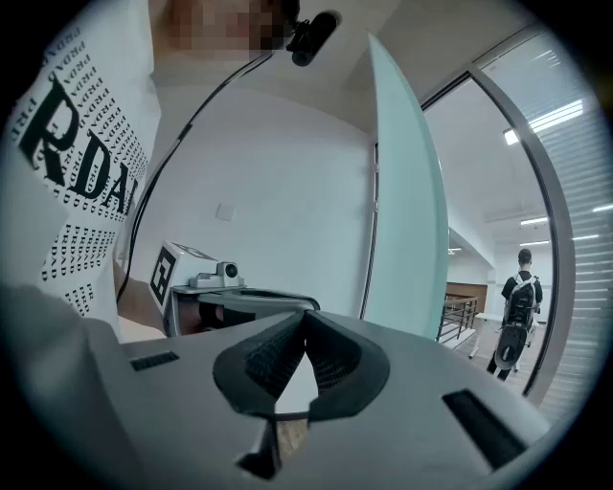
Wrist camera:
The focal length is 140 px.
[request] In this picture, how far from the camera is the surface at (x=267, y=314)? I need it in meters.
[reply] 0.097 meters
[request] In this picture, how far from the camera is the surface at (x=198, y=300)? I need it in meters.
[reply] 0.103 meters
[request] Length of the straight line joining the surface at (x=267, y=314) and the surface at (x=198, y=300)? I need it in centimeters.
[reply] 6.5 centimeters
